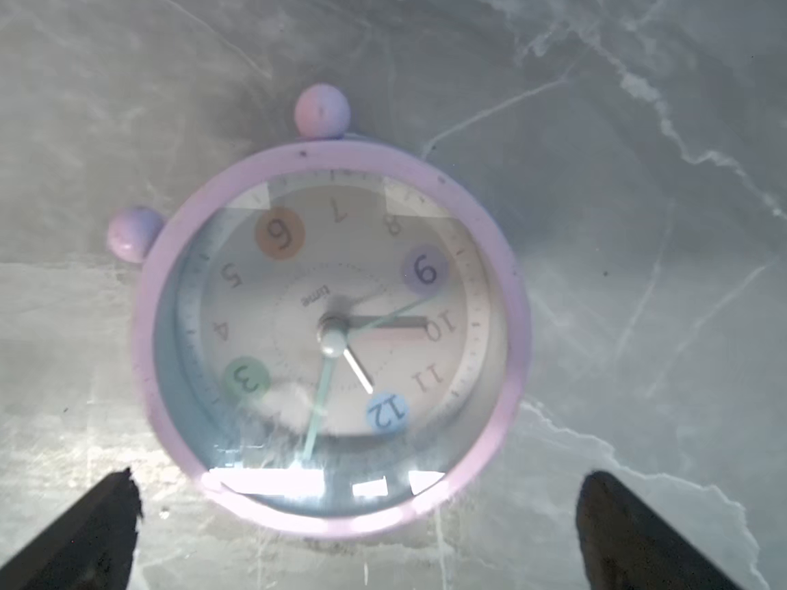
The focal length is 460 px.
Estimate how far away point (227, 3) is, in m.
0.11
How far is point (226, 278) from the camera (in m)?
0.10
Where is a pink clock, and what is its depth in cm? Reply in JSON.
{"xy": [332, 335], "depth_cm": 10.6}
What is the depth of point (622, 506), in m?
0.08
